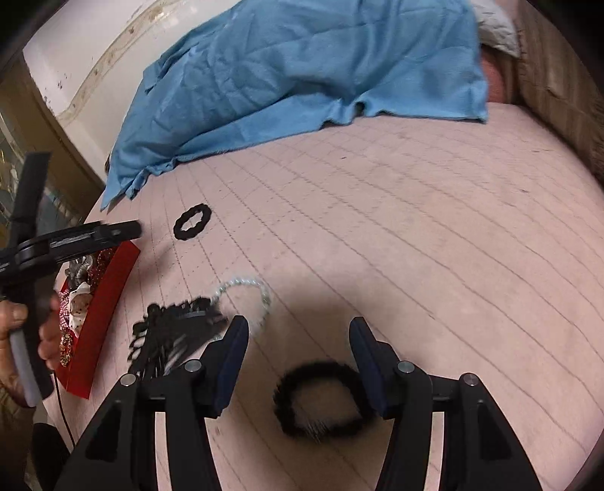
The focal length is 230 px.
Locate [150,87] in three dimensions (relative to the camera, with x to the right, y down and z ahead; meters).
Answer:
(-0.502, -0.587, 0.494)

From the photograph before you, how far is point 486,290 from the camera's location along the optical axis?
119 mm

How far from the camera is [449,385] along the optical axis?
0.216 ft

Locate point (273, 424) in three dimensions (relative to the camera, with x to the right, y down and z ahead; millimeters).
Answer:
(-15, 102, 119)

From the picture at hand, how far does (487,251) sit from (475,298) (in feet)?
0.139

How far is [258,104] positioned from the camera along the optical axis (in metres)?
0.351

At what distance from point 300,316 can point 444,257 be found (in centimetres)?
11.4

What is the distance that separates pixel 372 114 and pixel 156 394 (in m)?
0.403

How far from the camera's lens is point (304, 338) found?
14.9 centimetres

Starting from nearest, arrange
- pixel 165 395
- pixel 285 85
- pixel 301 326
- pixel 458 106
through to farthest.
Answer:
pixel 165 395, pixel 301 326, pixel 458 106, pixel 285 85

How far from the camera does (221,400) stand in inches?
2.65

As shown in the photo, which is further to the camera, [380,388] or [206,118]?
[206,118]

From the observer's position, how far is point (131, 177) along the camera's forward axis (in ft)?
1.635

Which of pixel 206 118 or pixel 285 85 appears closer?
pixel 285 85

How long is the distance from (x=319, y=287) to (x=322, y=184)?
11.9 cm

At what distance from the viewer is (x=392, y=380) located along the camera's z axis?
0.070 meters

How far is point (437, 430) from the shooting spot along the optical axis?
0.086 meters

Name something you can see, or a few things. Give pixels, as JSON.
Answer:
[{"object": "fuzzy black bracelet", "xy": [321, 400]}]
